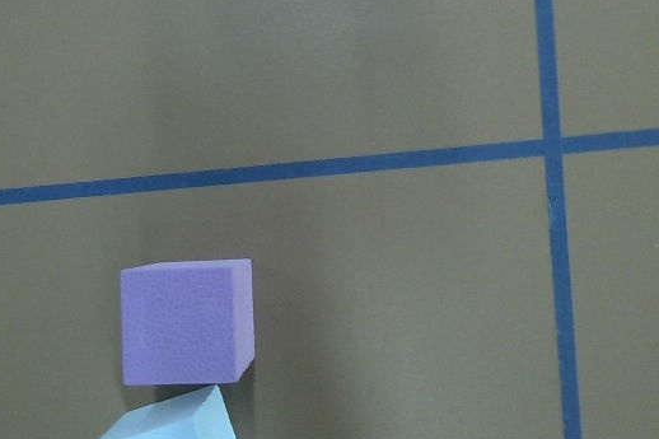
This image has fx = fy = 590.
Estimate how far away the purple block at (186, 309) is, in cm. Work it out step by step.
Actual span ≈ 6.2 cm
Opposite edges: (185, 262), (189, 383)
Span in the image = √((189 - 185)² + (383 - 262)²) = 121 px
Distance = focal length × actual span / span in the image = 590 × 6.2 / 121 = 30.2 cm
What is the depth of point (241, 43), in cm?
36.0
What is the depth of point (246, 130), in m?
0.361
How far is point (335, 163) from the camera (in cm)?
35.5
